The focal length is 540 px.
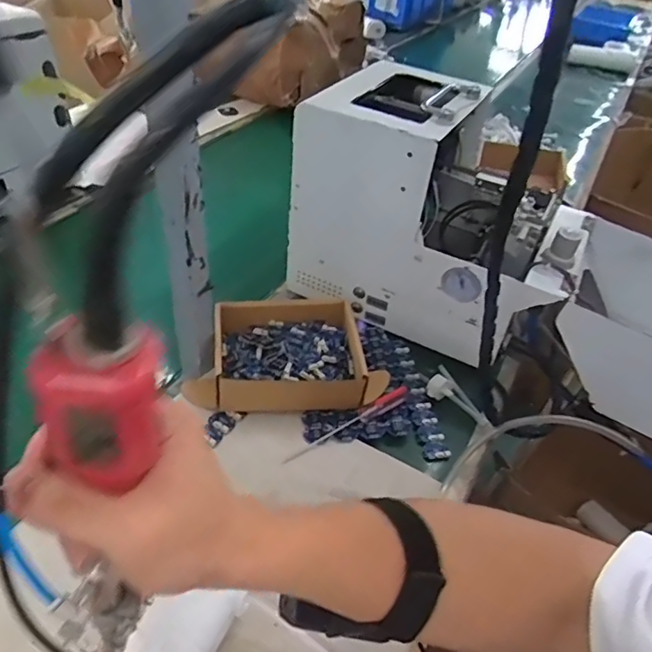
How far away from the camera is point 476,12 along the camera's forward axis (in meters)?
2.11

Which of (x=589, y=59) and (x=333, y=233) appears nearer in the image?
(x=333, y=233)

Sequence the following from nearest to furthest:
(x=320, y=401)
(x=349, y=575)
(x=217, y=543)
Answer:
(x=217, y=543), (x=349, y=575), (x=320, y=401)

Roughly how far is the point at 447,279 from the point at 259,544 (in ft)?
1.40

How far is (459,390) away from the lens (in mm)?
635

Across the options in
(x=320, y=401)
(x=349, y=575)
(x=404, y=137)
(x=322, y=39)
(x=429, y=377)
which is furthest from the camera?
(x=322, y=39)

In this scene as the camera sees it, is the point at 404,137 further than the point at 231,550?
Yes

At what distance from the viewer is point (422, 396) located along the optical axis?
635mm

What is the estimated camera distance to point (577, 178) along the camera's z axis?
3.957 feet

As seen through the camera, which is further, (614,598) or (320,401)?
(320,401)

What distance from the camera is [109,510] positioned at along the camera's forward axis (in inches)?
8.46

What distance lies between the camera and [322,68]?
1230 mm

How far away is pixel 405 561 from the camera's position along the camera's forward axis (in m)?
0.29

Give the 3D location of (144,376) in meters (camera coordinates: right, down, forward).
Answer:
(-0.065, 0.018, 0.197)

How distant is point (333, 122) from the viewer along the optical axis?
1.863 feet

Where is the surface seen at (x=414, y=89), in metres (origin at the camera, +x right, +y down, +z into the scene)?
(0.108, -0.288, 0.662)

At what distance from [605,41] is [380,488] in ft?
6.30

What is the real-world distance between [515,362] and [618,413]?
0.13 meters

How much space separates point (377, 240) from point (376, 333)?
0.13 metres

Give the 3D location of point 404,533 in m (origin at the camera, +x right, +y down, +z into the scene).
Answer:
(0.044, 0.115, 0.301)

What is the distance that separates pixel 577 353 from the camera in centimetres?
59.4

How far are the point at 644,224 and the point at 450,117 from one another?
895mm

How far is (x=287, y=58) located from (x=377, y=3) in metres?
0.72
